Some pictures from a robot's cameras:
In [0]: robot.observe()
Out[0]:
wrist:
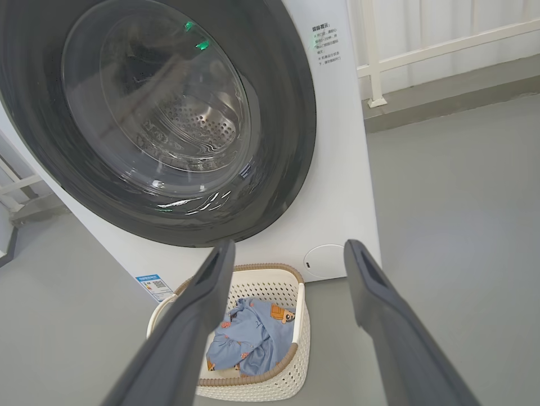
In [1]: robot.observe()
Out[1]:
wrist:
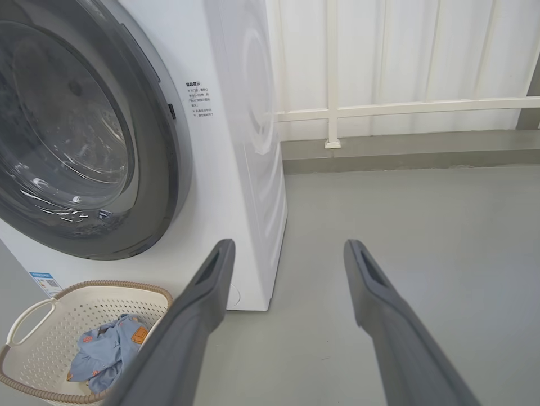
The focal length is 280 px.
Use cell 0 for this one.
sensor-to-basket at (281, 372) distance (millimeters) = 376
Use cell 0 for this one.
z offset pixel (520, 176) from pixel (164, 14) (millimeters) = 345
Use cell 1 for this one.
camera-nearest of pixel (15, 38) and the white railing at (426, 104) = pixel (15, 38)
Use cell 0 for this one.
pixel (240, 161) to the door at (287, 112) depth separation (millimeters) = 104
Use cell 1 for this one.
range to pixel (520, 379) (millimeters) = 432
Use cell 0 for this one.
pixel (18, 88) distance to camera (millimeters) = 397
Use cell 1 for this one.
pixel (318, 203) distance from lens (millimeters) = 1009
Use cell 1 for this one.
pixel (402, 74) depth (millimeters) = 1099
